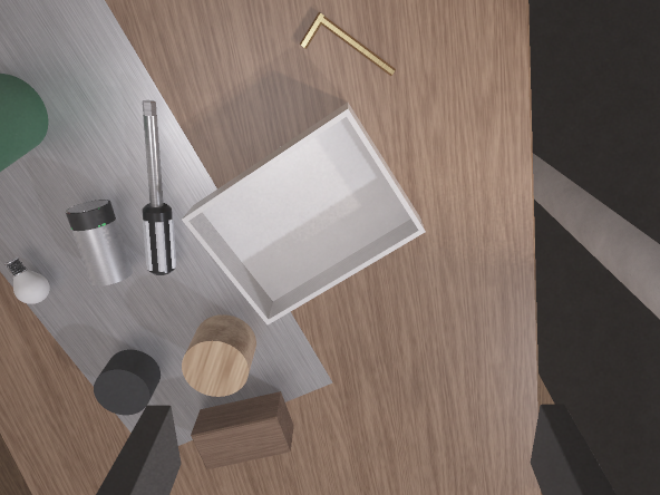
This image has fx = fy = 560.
Q: I need the approach-axis distance from the fingertips to the block seen at (243,430). Reply in plain English.
A: It's 28.7cm.
Q: I need the approach-axis distance from the fingertips to the hex key seen at (347,39). Reply in plain English.
A: It's 32.9cm.
Q: I need the approach-axis distance from the fingertips to the cap seen at (127,382). Reply in plain English.
A: It's 29.4cm.
Q: I need the approach-axis distance from the fingertips to the cylinder seen at (220,356). Reply in plain English.
A: It's 28.4cm.
Q: I need the approach-axis distance from the fingertips to the tray seen at (306,216). Reply in plain English.
A: It's 32.8cm.
